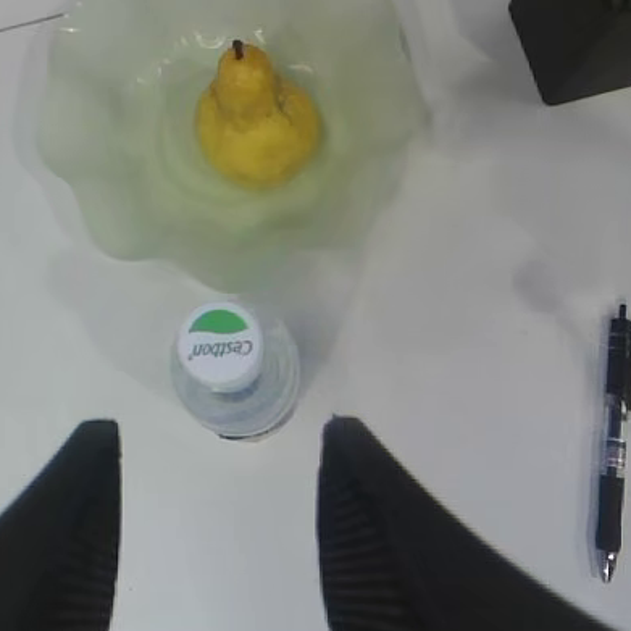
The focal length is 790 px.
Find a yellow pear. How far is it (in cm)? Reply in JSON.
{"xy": [255, 125], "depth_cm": 43.0}
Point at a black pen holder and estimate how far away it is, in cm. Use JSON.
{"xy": [615, 26], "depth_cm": 39.7}
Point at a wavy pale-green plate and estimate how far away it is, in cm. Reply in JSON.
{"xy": [105, 181], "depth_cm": 46.4}
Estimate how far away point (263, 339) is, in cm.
29.4
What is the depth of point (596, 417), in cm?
43.8
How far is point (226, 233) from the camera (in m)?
0.477
